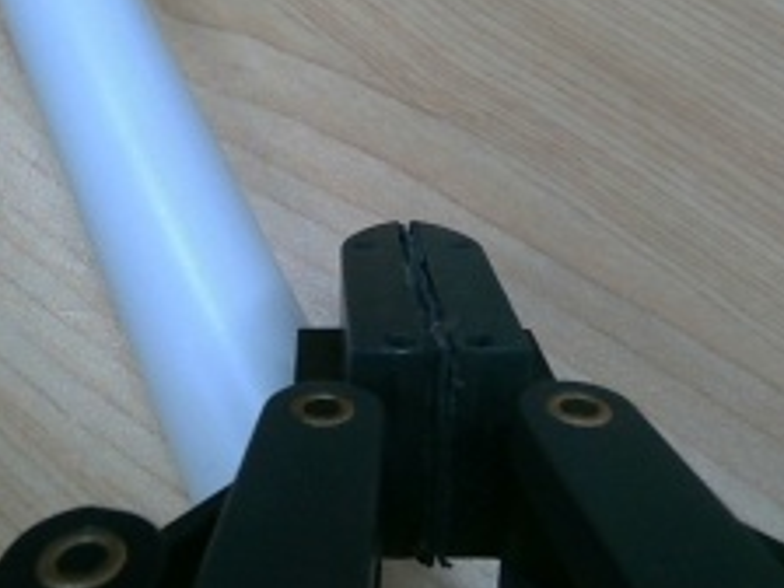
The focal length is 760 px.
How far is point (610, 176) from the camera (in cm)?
13.9
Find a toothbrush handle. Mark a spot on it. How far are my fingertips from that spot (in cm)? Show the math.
Where the fingertips would meet: at (401, 296), depth ≈ 11.2 cm
Toothbrush handle: at (127, 169), depth ≈ 12.3 cm
Forward = object depth − fingertip depth = 12.3 − 11.2 = 1.1 cm
Right of the fingertips ≈ -4.3 cm
Down from the fingertips ≈ -2.0 cm
Straight-line distance = √(forward² + right² + down²) = √(1.1² + (-4.3)² + (-2.0)²) = 4.9 cm
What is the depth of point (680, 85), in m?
0.148
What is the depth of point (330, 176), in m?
0.139
